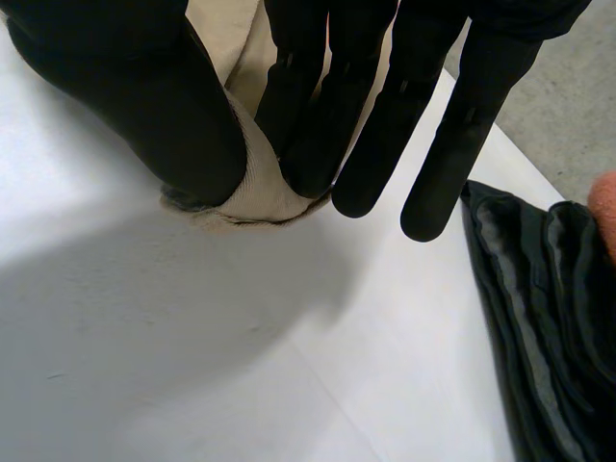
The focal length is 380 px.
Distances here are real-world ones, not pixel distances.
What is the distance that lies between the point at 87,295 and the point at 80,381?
0.028 m

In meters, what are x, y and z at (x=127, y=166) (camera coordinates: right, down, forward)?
(-0.073, -0.026, 0.157)

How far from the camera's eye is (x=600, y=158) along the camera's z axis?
0.522 metres

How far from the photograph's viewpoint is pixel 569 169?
0.550 meters

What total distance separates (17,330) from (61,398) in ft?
0.081

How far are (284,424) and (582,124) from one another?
0.587 m

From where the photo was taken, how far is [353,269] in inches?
7.82

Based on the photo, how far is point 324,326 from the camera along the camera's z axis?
17.2 centimetres

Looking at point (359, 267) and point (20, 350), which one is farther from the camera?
point (359, 267)

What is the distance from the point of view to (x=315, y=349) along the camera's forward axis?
164 millimetres

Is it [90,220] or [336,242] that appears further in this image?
[336,242]

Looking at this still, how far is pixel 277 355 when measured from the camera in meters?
0.154

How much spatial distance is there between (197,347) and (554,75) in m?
0.598

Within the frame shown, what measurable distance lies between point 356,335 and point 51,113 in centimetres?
16.1

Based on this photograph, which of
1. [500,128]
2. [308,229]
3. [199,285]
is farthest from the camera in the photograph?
[500,128]

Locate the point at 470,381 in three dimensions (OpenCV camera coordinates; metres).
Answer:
(0.090, 0.084, 0.205)

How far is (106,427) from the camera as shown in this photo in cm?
11.5

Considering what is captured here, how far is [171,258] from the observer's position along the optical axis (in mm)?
149

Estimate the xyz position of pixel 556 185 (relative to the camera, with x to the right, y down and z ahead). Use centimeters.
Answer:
(38.1, -6.4, 56.8)

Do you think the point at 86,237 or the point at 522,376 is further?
the point at 522,376

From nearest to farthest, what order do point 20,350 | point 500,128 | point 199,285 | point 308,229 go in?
point 20,350 < point 199,285 < point 308,229 < point 500,128

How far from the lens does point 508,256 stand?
256 millimetres
